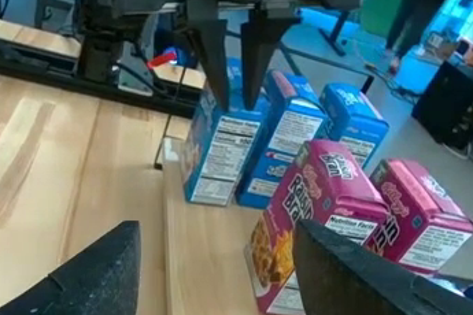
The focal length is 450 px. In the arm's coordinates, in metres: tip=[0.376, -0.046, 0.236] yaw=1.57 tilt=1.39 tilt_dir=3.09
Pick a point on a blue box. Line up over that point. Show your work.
Blue box: at (222, 158)
Where the gripper would land: below the picture
Error right in the picture ≈ 0.062 m
Error up in the picture ≈ 0.271 m
Picture right, in the arm's axes = (cos(yaw), sin(yaw)) = (cos(1.57), sin(1.57)) = (0.001, 1.000)
Picture up, in the arm's axes = (-sin(yaw), cos(yaw)) = (-1.000, 0.001)
Move = error right × picture right + error up × picture up = 0.062 × (0.001, 1.000) + 0.271 × (-1.000, 0.001) = (-0.271, 0.062) m
New position = tip + move = (0.376, -0.046) + (-0.271, 0.062) = (0.105, 0.016) m
Distance to move = √((-0.271)² + 0.062²) = 0.278 m
Lined up before moving (within 0.02 m)? 0.278 ≥ 0.02, so no
